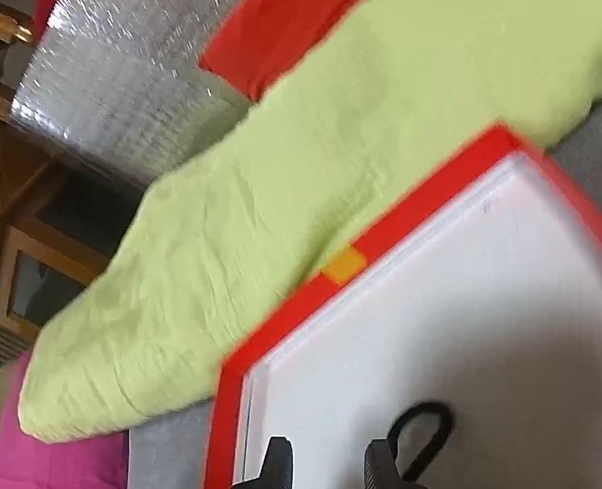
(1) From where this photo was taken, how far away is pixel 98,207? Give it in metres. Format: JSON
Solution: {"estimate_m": 0.928}
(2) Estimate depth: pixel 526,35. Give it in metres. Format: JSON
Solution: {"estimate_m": 0.178}
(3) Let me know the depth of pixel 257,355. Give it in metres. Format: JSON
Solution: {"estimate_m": 0.300}
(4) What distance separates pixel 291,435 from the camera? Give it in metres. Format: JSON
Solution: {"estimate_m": 0.229}
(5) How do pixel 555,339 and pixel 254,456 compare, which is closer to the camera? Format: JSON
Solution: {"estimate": "pixel 555,339"}
